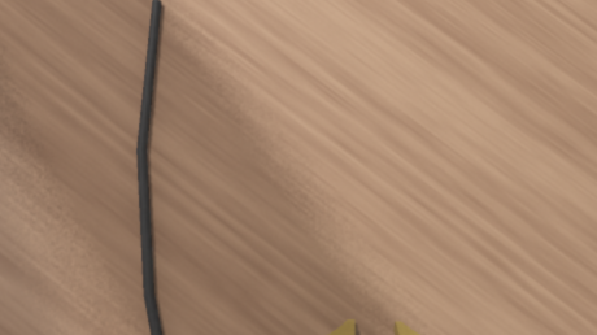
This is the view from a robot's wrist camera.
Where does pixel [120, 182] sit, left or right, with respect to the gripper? left
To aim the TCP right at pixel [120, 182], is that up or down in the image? up
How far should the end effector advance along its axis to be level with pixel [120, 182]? 0.9 centimeters
